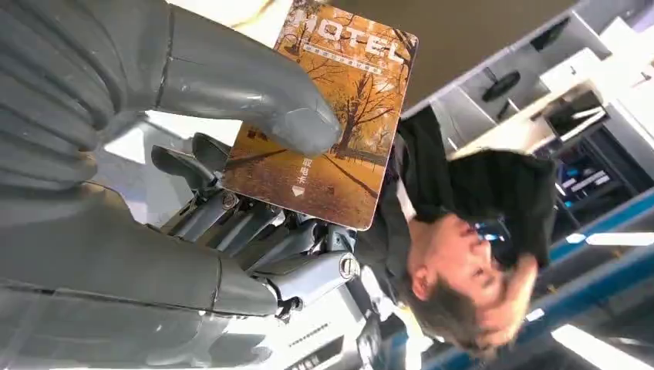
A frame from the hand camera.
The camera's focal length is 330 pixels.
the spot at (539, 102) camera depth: 262 cm.
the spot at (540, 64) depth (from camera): 258 cm.
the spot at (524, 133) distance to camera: 307 cm.
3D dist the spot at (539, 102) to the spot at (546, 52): 39 cm.
